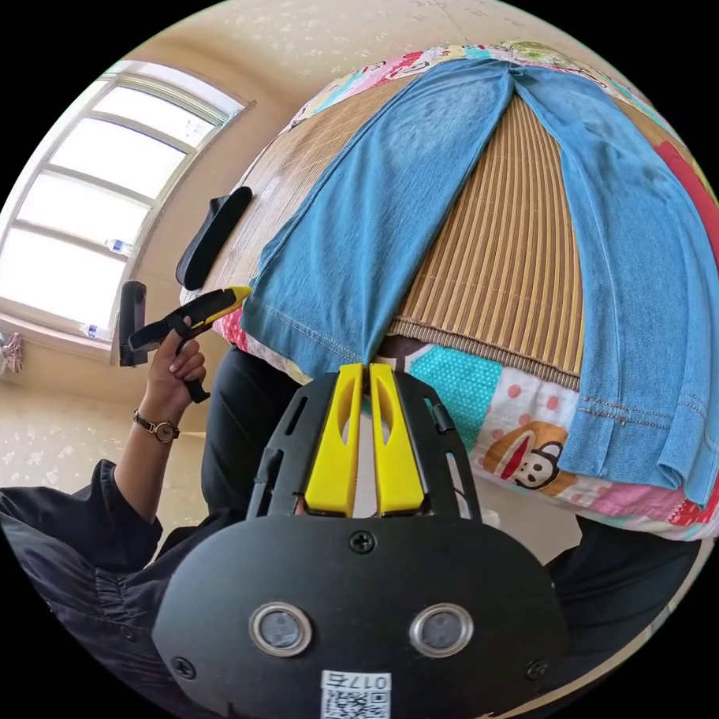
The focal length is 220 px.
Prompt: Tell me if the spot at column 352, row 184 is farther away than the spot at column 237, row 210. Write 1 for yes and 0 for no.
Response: 0

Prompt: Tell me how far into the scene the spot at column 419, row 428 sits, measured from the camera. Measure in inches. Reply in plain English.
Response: About 3.2 in.

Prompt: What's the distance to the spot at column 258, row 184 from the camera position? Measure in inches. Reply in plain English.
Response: It's about 20.9 in away.

